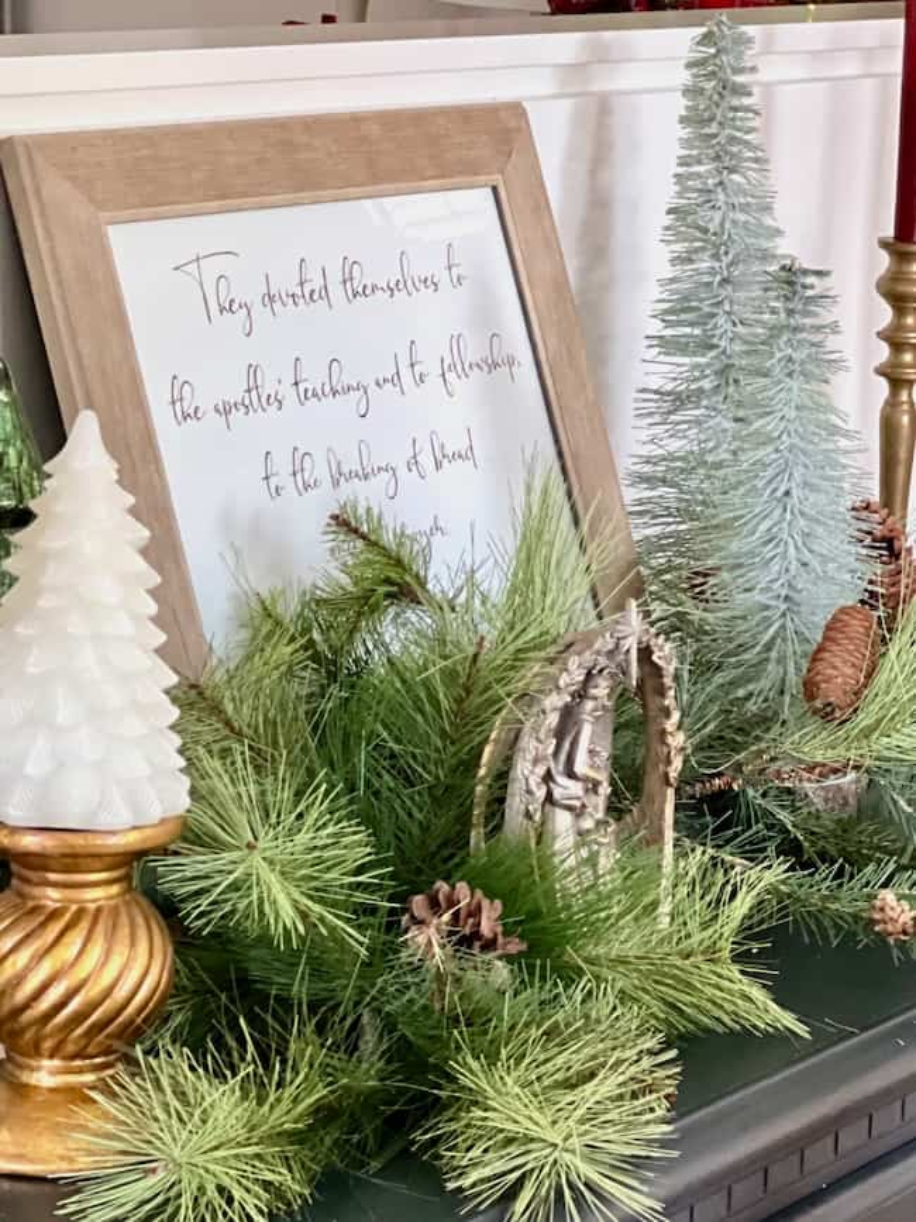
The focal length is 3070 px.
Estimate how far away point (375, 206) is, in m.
1.941
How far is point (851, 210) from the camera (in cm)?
243.5
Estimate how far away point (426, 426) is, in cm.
198.3
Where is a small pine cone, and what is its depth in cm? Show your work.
Position in the image: (457, 922)
Opposite edges: (406, 912), (526, 945)
Size in the image = sqrt((526 - 406)^2 + (945 - 912)^2) = 124 px
Actual size: about 6.2 cm
Depth = focal length * actual size / size in the image = 3070 * 6.2 / 124 = 153.5 cm
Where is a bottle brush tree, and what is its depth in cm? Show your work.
Position in the image: (703, 313)
Opposite edges: (670, 609), (733, 26)
Size in the image = sqrt((733 - 670)^2 + (609 - 26)^2) = 586 px
Actual size: about 38.4 cm
Depth = focal length * actual size / size in the image = 3070 * 38.4 / 586 = 201.2 cm
